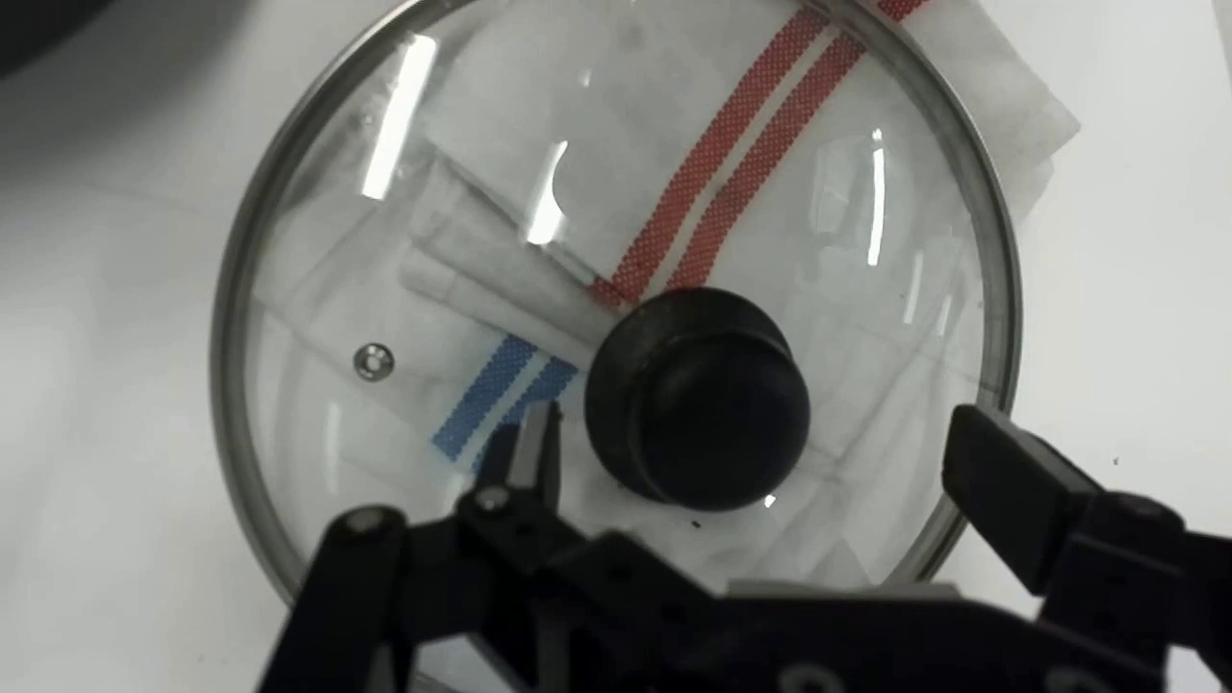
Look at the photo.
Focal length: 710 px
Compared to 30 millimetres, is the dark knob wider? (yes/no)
Yes.
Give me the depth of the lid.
Around 183 millimetres.
